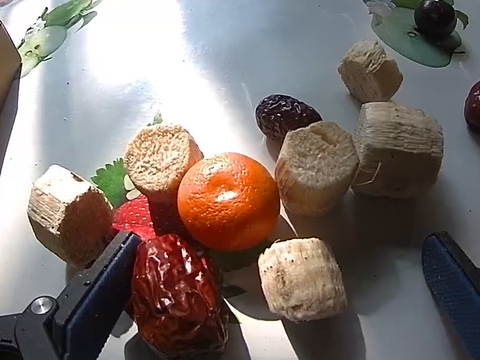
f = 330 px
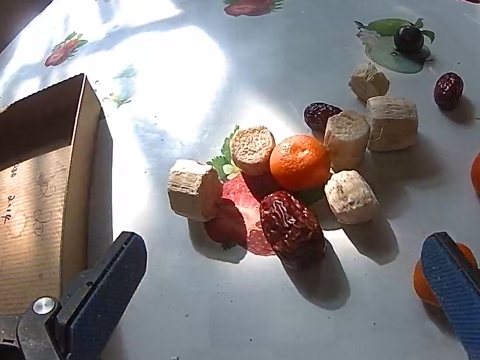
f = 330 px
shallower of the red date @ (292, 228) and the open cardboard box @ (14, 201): red date
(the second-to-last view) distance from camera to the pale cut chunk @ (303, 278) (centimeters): 8
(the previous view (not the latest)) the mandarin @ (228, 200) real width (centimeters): 3
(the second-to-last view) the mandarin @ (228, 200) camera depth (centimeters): 9
